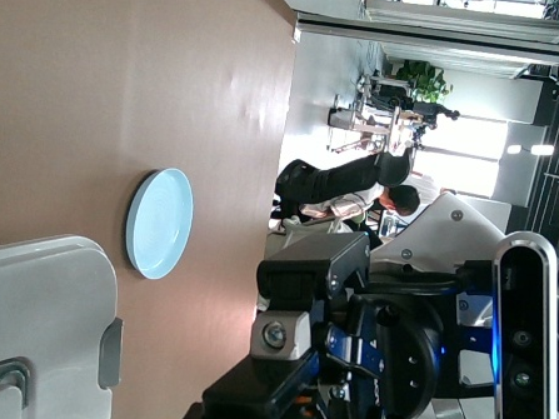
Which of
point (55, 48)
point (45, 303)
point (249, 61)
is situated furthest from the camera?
point (249, 61)

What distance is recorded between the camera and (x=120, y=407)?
0.789 m

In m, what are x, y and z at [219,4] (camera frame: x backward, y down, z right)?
(-0.901, -0.366, -0.106)

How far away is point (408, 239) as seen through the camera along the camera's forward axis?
309 millimetres

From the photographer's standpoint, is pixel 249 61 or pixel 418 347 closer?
pixel 418 347

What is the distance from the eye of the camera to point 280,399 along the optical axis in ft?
0.500

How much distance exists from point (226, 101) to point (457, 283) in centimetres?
82.8

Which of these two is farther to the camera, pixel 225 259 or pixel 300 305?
pixel 225 259

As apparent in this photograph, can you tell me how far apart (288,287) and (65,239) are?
248mm

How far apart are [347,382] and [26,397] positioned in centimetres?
27.0

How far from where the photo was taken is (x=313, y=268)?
20.1 centimetres

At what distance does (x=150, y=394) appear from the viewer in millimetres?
887

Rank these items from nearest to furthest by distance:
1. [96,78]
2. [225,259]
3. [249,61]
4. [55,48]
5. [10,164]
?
[10,164] → [55,48] → [96,78] → [249,61] → [225,259]

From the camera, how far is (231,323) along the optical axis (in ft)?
4.210

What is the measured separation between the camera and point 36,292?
349mm

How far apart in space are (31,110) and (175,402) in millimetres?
706

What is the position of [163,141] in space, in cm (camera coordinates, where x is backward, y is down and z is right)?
(-78.9, -10.6, -18.4)

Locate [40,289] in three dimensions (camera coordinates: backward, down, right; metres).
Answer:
(-0.352, 0.058, -0.172)

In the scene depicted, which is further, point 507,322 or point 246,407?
point 507,322

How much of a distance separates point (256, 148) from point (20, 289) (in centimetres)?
92.8

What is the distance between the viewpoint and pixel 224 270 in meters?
1.154

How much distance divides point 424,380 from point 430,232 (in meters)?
0.111

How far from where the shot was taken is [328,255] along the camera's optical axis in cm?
20.9
